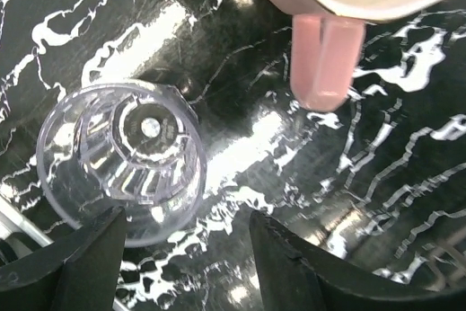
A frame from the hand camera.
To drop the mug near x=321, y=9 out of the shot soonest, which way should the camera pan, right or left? left
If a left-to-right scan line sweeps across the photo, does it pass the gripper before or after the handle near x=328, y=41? before
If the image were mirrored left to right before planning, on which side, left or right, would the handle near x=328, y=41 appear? left
